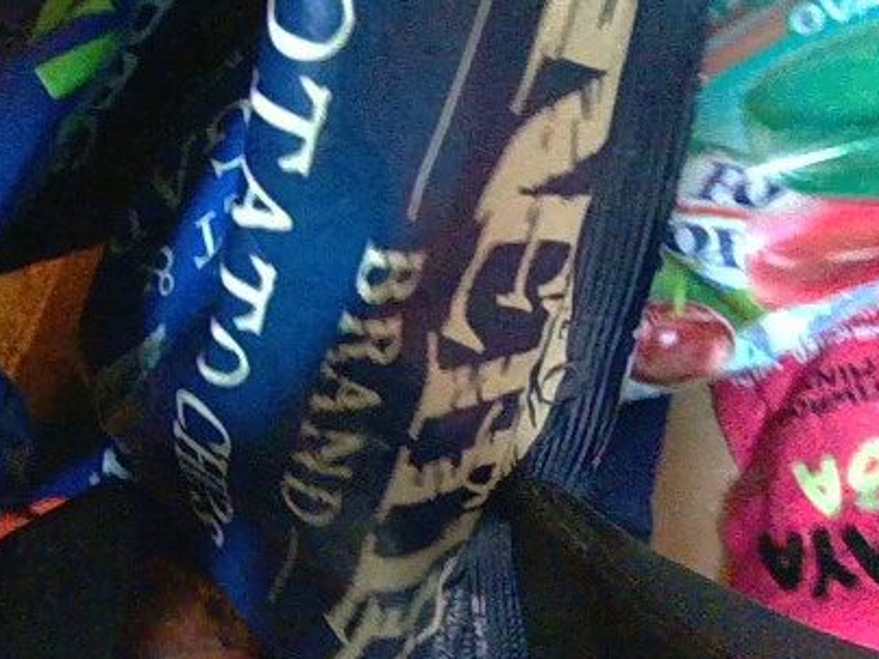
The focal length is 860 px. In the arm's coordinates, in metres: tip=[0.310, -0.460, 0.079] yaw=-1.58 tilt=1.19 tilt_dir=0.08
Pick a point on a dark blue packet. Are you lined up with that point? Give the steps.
Dark blue packet: at (399, 253)
Spot straight below the gripper: (319, 500)
Gap right in the image ≈ 0.025 m
Gap up in the image ≈ 0.015 m
Image right, in the arm's axes = (cos(yaw), sin(yaw)) = (cos(-1.58), sin(-1.58)) = (-0.009, -1.000)
Image up, in the arm's axes = (-sin(yaw), cos(yaw)) = (1.000, -0.009)
Move = gap right × image right + gap up × image up = 0.025 × (-0.009, -1.000) + 0.015 × (1.000, -0.009) = (0.015, -0.025) m
New position = tip + move = (0.310, -0.460) + (0.015, -0.025) = (0.325, -0.485) m
Length of the move = √(0.015² + (-0.025)²) = 0.029 m
Lined up (within 0.02 m)? 0.029 ≥ 0.02, so no
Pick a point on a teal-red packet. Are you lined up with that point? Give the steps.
Teal-red packet: at (875, 122)
Spot straight below the gripper: (319, 500)
Gap right in the image ≈ 0.090 m
Gap up in the image ≈ 0.046 m
Image right, in the arm's axes = (cos(yaw), sin(yaw)) = (cos(-1.58), sin(-1.58)) = (-0.009, -1.000)
Image up, in the arm's axes = (-sin(yaw), cos(yaw)) = (1.000, -0.009)
Move = gap right × image right + gap up × image up = 0.090 × (-0.009, -1.000) + 0.046 × (1.000, -0.009) = (0.045, -0.090) m
New position = tip + move = (0.310, -0.460) + (0.045, -0.090) = (0.355, -0.550) m
Length of the move = √(0.045² + (-0.090)²) = 0.101 m
Lined up (within 0.02 m)? 0.101 ≥ 0.02, so no
